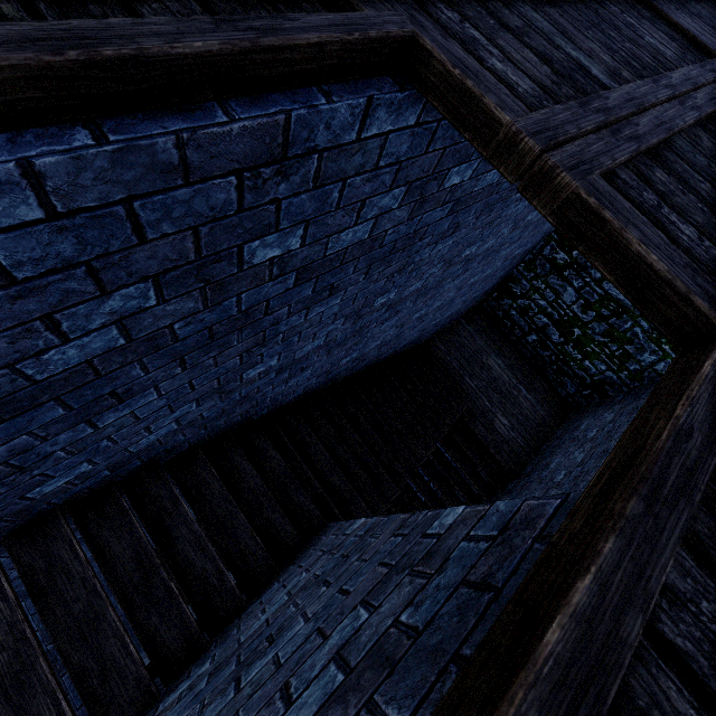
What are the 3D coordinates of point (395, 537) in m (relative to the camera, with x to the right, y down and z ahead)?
(0.20, 0.95, 1.89)

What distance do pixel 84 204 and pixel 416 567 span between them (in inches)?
64.3

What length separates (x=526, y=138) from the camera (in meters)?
1.26

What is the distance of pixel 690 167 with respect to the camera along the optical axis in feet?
5.37

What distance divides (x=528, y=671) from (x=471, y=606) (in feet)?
1.38

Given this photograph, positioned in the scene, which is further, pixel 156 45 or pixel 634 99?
pixel 634 99

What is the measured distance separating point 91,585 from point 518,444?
8843 mm

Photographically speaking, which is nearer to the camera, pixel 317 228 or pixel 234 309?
pixel 317 228

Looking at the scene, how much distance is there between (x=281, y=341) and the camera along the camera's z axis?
2.87m

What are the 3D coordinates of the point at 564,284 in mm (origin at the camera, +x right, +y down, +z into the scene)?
(4932, -1751, 8555)

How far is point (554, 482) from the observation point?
7.13 m

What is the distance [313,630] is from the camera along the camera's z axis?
1540 mm

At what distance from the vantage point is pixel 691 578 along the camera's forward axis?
28.4 inches

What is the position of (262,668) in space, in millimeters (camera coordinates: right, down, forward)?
(-419, 1359, 1567)

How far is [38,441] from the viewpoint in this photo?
182 centimetres

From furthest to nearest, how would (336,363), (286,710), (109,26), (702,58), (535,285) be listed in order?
1. (535,285)
2. (336,363)
3. (702,58)
4. (286,710)
5. (109,26)

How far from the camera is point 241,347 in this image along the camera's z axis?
8.08 ft

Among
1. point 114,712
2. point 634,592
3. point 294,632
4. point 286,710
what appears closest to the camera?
point 634,592

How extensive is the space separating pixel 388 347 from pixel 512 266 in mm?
4409

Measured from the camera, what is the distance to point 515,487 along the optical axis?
824 cm

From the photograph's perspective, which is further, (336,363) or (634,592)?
(336,363)

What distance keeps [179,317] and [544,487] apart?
775cm

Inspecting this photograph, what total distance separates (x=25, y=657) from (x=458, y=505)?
815 cm
